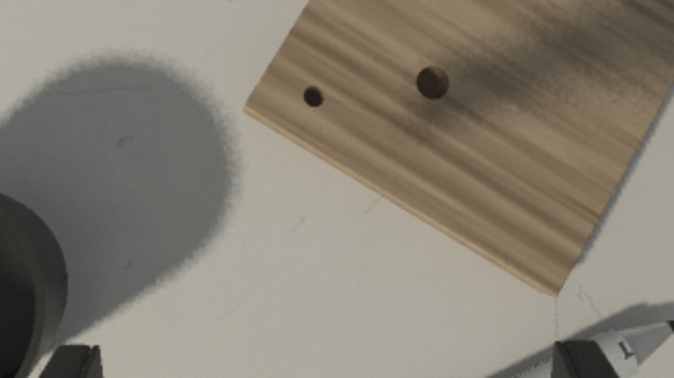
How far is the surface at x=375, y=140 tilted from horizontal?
0 deg
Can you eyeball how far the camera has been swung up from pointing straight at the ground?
7 deg
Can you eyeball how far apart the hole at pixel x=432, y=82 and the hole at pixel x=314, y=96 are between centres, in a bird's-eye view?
2.9cm
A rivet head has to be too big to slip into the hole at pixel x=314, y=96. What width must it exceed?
0.5cm
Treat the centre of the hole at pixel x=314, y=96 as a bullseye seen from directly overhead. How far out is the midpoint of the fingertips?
5.1cm
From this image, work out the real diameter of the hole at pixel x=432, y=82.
0.8cm
